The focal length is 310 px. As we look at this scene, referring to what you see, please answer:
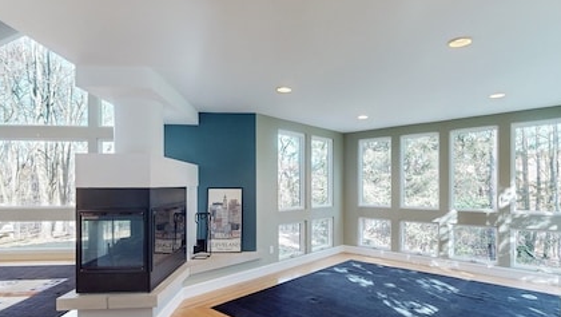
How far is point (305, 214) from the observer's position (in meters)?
5.83

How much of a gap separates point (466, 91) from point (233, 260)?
3.83m

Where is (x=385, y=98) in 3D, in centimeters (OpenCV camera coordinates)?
(142, -78, 409)

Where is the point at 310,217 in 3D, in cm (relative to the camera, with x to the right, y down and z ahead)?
(62, 119, 593)

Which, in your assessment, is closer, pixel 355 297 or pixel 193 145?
pixel 355 297

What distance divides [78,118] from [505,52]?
7217 mm

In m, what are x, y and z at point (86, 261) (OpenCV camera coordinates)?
(-1.87, 1.02, 3.05)

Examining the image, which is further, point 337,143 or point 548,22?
point 337,143

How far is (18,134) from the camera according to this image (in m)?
6.41

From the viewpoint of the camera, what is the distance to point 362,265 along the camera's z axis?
537 cm

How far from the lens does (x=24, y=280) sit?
4796 millimetres

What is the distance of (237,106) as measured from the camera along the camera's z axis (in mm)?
4604

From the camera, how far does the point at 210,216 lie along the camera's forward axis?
4.83 meters

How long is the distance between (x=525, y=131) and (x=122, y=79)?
5.57 metres

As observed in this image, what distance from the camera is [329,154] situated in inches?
259

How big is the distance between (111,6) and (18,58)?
243 inches

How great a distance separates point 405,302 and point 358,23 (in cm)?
320

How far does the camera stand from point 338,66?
9.90ft

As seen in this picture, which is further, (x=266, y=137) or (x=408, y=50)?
(x=266, y=137)

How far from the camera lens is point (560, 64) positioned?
9.26 feet

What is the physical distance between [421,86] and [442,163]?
2.40m

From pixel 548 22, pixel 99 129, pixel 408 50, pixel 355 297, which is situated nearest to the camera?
pixel 548 22

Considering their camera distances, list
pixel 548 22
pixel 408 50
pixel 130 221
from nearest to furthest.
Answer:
1. pixel 548 22
2. pixel 408 50
3. pixel 130 221
